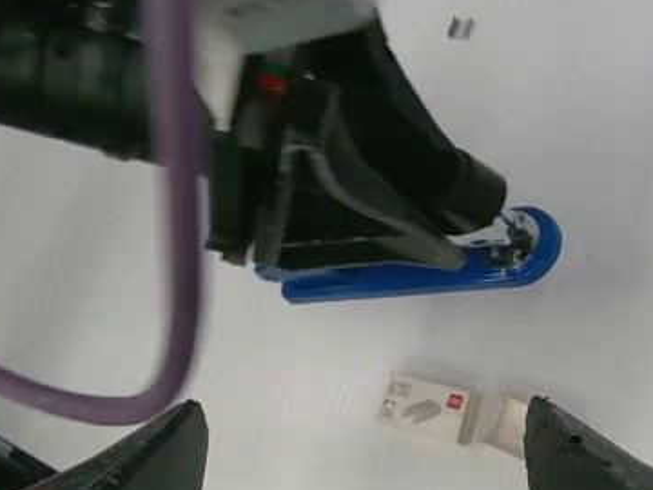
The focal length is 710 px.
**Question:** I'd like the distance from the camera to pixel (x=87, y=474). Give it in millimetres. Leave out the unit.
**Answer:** 100

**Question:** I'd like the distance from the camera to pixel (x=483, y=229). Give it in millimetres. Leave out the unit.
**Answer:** 275

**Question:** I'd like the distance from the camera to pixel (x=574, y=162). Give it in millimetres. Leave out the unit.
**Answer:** 428

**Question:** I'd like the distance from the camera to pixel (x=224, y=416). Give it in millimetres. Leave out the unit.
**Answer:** 485

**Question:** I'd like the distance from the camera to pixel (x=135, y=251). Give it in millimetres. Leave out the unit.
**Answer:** 579

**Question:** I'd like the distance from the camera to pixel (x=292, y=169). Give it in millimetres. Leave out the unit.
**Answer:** 216

